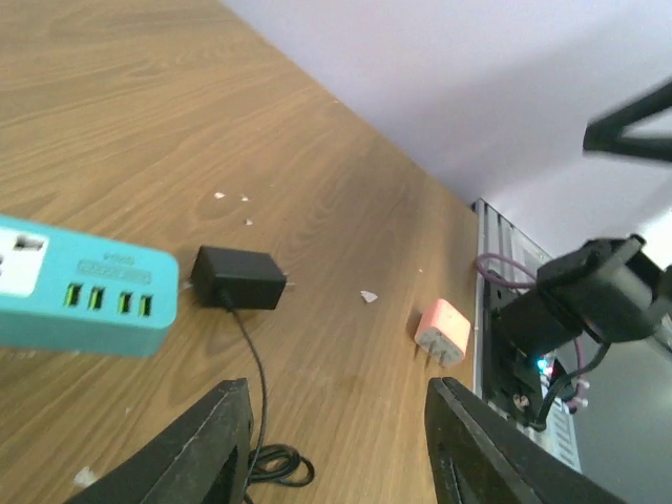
Would a block dropped immediately to the image-right of the teal power strip crowd the space between the teal power strip and the plug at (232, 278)? yes
If you swept your gaze across the photo from one side edge to the other, which edge, left or right, should you start from to reach the teal power strip as early as possible? left
Hand placement for shoving the plug away from the gripper: right or left side of it, from the camera's view? right
